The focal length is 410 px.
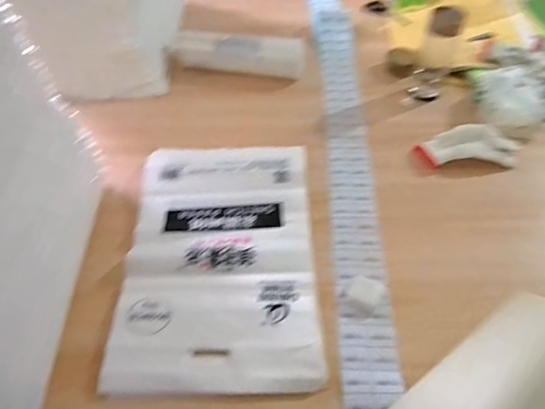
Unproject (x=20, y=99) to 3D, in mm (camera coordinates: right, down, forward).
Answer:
(-331, -138, 520)

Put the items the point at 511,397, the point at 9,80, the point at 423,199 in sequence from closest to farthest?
the point at 511,397
the point at 9,80
the point at 423,199

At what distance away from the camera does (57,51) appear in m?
0.749

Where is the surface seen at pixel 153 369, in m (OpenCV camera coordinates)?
(-0.167, 0.231, 0.577)

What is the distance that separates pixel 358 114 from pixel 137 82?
1.660 ft

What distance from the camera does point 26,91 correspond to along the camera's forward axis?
0.528 metres

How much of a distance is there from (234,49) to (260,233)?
46.1 cm

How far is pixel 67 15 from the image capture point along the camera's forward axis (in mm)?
723

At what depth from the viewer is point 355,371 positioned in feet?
1.899

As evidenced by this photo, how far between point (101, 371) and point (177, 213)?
10.64 inches

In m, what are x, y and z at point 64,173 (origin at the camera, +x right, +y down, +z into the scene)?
(-0.320, -0.047, 0.617)

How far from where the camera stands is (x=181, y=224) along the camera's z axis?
69.5cm

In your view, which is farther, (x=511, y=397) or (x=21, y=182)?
(x=21, y=182)

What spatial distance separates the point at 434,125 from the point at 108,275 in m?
0.695

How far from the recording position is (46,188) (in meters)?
0.575

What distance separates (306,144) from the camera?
2.742 ft

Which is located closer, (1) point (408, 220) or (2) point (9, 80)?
(2) point (9, 80)

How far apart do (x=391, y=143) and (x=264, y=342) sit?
0.472 m

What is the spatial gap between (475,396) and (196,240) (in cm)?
43.6

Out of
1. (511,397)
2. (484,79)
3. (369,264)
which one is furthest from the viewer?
(484,79)

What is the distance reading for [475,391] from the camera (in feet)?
1.344

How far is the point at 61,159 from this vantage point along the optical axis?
2.001ft

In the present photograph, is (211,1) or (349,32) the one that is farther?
(211,1)
